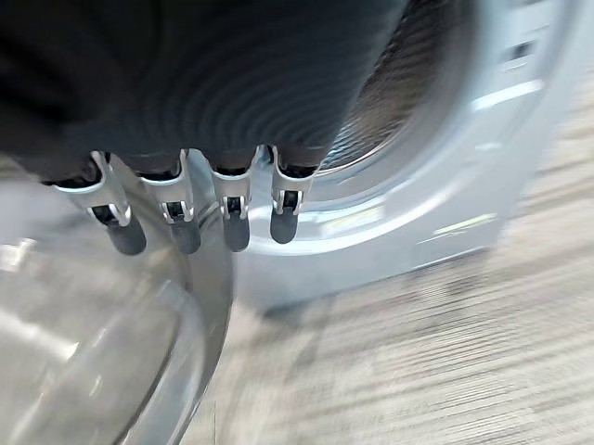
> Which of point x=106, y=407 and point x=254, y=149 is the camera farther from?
point x=106, y=407
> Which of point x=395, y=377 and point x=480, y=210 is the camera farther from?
point x=395, y=377
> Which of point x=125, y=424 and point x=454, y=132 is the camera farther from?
point x=454, y=132
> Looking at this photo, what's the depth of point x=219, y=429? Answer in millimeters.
606 mm
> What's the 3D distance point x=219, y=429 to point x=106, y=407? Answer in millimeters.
446 mm
